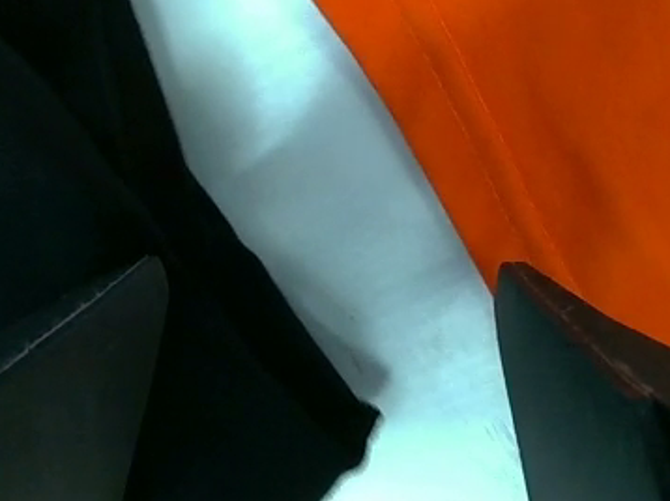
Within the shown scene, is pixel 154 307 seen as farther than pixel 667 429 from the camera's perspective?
Yes

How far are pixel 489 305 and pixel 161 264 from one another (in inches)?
2.82

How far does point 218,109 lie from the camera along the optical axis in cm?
16.2

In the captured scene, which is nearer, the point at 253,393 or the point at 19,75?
the point at 19,75

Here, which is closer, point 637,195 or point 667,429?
point 667,429

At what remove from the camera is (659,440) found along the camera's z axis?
0.074 meters

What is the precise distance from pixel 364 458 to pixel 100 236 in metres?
0.079

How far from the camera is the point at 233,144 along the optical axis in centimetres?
16.4

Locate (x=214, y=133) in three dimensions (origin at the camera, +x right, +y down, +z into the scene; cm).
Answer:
(-2.7, -2.7, 16.5)

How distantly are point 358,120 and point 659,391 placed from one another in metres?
0.091

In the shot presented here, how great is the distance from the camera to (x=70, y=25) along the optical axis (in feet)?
0.448

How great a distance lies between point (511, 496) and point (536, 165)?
85 mm

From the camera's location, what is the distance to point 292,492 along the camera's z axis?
16.5 cm

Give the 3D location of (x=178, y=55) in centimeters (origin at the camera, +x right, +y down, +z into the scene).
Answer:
(-3.4, -4.3, 15.9)

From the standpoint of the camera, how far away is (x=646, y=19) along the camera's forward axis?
13.0cm

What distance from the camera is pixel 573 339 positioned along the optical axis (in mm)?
101

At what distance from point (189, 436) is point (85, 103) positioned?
70mm

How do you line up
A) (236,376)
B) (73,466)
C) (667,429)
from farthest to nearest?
1. (236,376)
2. (73,466)
3. (667,429)

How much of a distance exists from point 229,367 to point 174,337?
0.013 metres

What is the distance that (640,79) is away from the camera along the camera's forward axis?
134mm

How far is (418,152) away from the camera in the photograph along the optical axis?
0.150 metres

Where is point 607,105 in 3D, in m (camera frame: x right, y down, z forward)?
(0.053, -0.028, 0.138)

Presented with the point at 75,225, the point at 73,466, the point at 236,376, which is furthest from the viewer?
the point at 236,376
